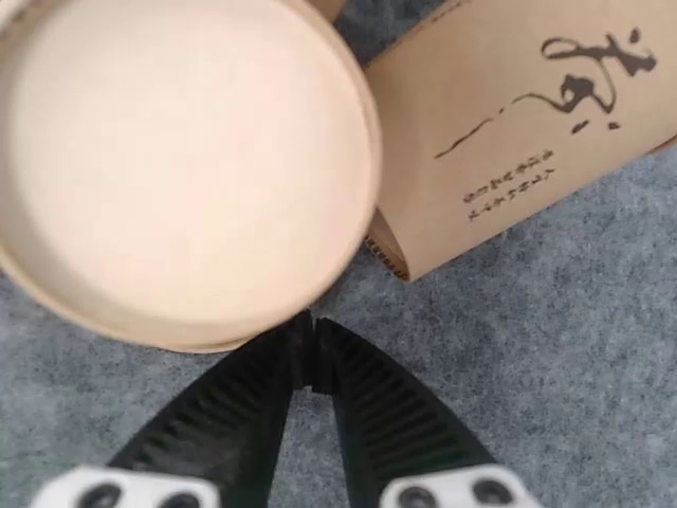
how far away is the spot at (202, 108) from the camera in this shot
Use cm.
Around 6.8 centimetres
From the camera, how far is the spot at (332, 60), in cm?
Around 7.1 centimetres
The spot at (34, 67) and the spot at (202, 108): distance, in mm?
Around 22 millimetres
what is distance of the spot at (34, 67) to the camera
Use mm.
Around 63 millimetres
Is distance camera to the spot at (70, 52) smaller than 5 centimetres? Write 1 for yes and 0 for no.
0
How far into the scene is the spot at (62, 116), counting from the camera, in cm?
Around 6.4 centimetres
